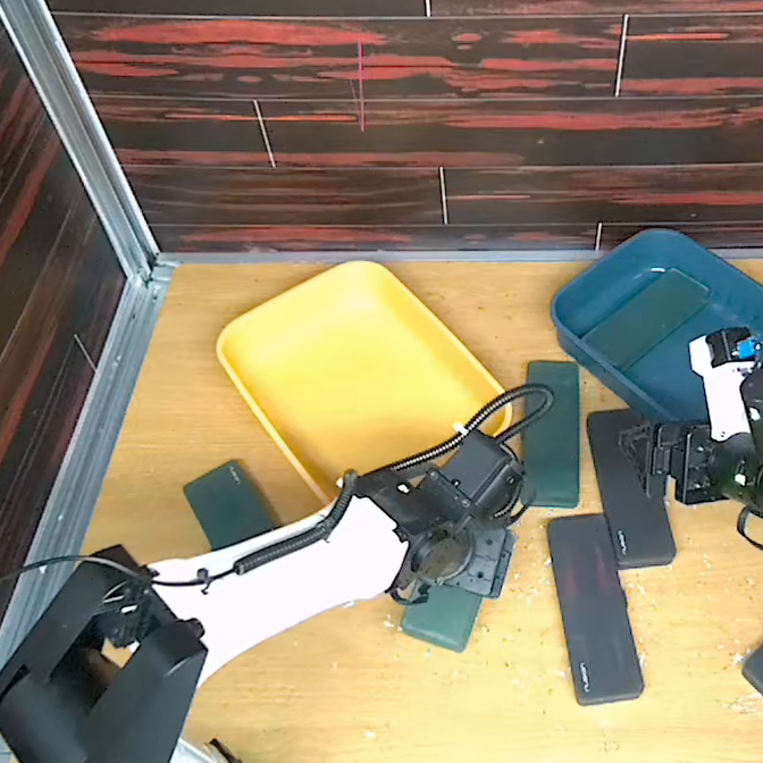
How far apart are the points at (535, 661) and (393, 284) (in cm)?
50.3
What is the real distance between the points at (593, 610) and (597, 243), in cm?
56.8
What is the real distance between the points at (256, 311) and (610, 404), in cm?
47.3
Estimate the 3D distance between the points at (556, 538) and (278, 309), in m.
0.467
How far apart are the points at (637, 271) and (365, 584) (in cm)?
67.9
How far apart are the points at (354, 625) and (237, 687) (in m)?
0.129
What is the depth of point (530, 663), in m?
0.869
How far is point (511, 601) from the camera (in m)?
0.907
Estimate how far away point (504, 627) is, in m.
0.885
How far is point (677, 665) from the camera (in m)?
0.860
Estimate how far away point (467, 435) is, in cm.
70.3
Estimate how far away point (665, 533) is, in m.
0.926
